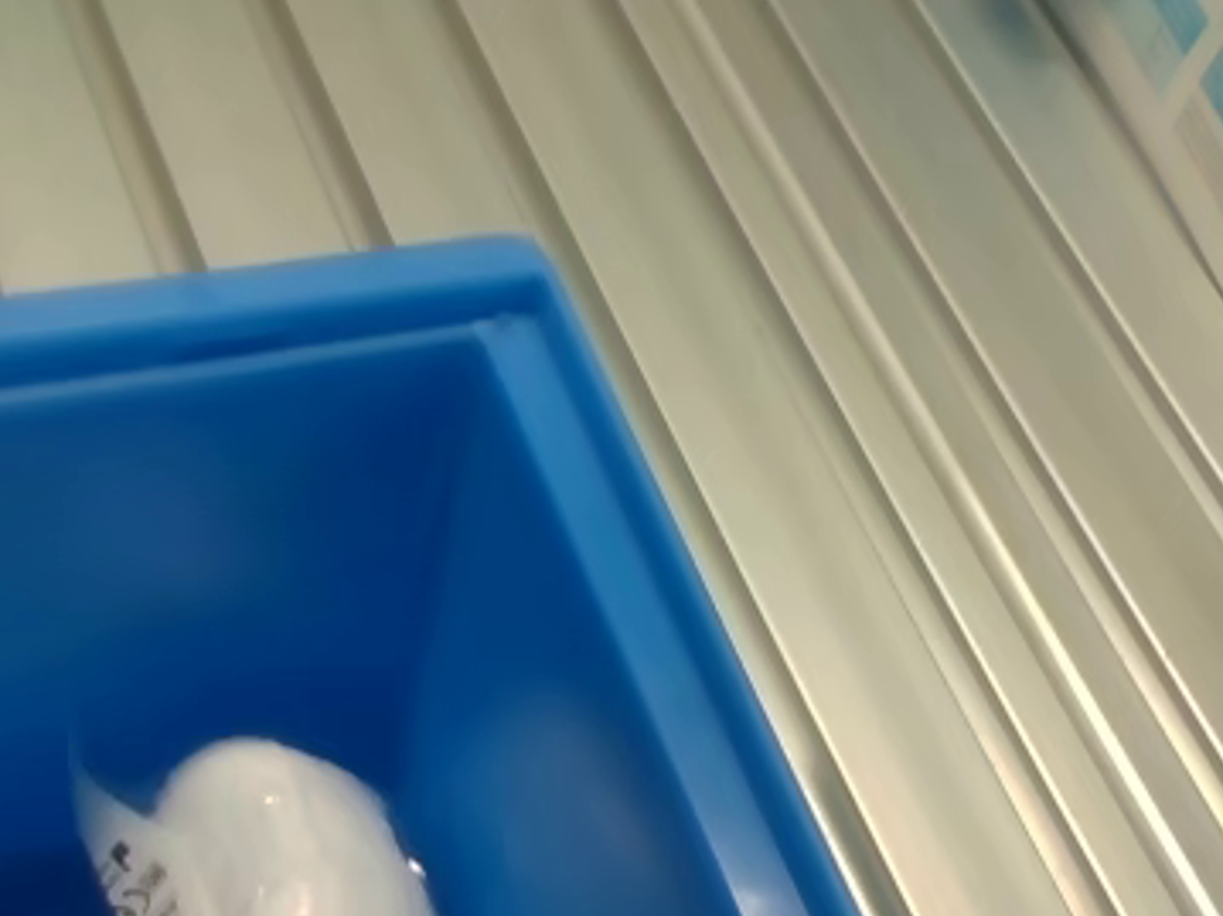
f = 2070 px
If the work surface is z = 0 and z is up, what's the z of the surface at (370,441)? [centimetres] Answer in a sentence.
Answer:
It's 10.4 centimeters up.
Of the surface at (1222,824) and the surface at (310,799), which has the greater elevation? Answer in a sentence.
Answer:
The surface at (310,799) is higher.
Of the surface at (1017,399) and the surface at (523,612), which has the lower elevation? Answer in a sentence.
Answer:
The surface at (1017,399) is lower.
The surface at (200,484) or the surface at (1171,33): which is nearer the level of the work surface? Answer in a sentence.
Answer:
The surface at (1171,33) is lower.
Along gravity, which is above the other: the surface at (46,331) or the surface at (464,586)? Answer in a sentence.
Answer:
It's the surface at (46,331).
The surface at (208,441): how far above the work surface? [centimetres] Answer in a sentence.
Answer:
It's 10.8 centimeters up.
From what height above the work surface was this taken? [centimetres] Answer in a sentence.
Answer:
The camera is at 31.3 centimeters.
